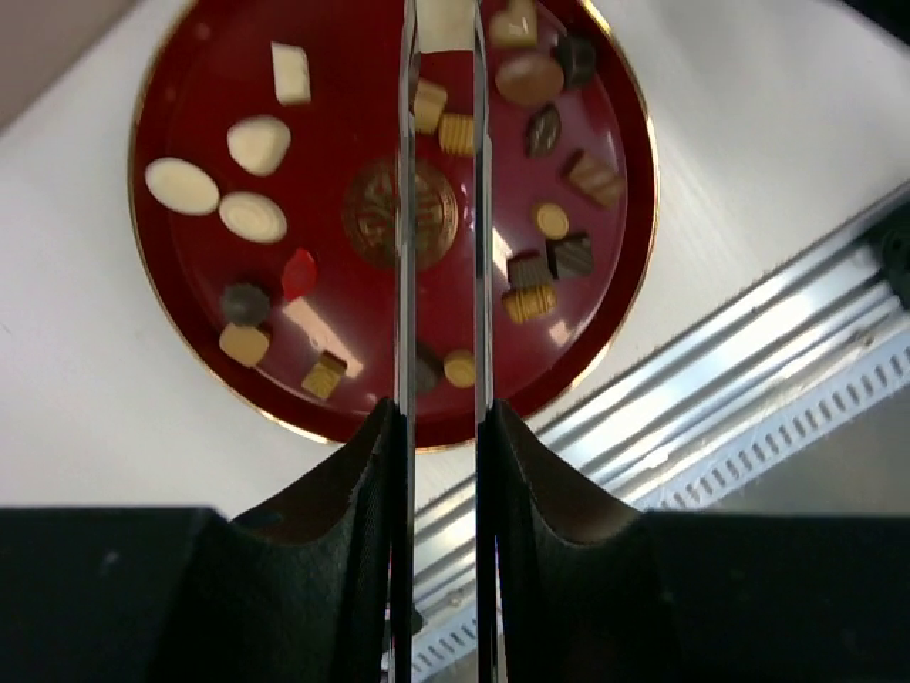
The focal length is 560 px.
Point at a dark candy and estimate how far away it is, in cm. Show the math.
Position in the image: (545, 127)
Endpoints: (541, 155), (546, 105)
Size in the image = sqrt((546 - 541)^2 + (155 - 105)^2) = 50 px
Actual size ≈ 2.7 cm
Distance = focal length * actual size / size in the image = 560 * 2.7 / 50 = 30.2 cm
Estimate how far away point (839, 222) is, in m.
0.354
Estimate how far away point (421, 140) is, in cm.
32.5
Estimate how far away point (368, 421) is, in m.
0.124
